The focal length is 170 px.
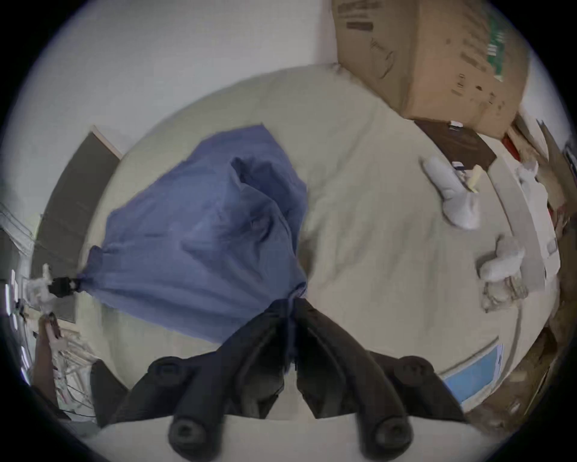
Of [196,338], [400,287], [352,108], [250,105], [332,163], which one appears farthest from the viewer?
[250,105]

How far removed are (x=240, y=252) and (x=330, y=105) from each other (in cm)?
38.7

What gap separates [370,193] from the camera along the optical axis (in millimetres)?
217

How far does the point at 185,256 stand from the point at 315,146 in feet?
0.93

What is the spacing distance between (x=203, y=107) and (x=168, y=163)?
1.221ft

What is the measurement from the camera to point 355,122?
0.943 ft

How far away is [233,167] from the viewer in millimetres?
261

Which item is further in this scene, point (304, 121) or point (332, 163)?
point (304, 121)

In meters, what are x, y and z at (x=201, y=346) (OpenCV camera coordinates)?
(-0.120, 0.159, 0.181)

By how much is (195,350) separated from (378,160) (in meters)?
0.40

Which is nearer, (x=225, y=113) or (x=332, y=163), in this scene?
(x=332, y=163)

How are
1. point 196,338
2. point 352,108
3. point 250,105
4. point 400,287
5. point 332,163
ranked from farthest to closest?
1. point 250,105
2. point 352,108
3. point 332,163
4. point 196,338
5. point 400,287

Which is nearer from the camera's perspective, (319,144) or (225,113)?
(319,144)

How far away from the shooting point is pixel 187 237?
247 mm

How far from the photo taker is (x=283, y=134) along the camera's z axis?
0.31 metres

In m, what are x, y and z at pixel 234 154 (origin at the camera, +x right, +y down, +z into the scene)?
(-0.097, -0.139, 0.279)

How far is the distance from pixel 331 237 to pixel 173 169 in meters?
0.39

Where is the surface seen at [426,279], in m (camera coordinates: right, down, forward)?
(0.166, 0.058, 0.156)

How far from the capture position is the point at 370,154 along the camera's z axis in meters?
0.25

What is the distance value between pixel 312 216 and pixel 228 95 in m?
0.69

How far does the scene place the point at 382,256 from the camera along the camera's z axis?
182mm

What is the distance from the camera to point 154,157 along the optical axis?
0.45 m

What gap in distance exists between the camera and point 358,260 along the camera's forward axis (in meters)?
0.19
